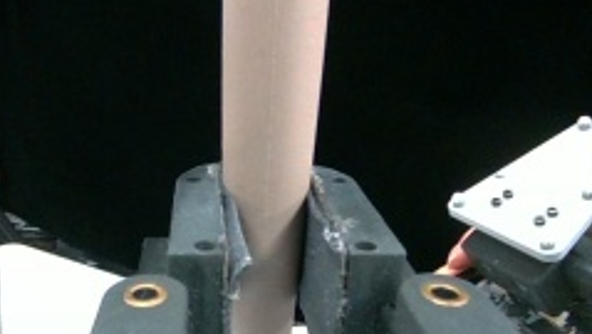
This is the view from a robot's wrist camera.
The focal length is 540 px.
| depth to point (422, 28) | 105.5 centimetres |
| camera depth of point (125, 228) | 132.3 centimetres |
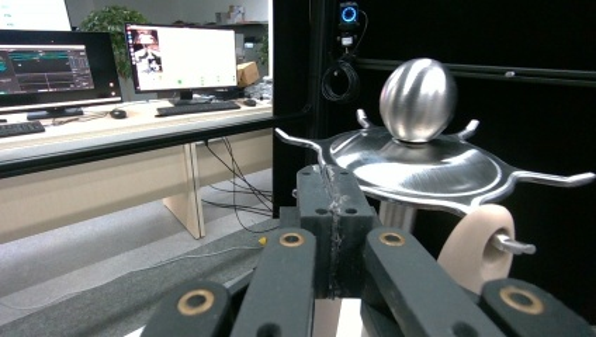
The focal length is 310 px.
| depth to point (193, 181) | 159.1 centimetres |
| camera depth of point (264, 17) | 429.6 centimetres |
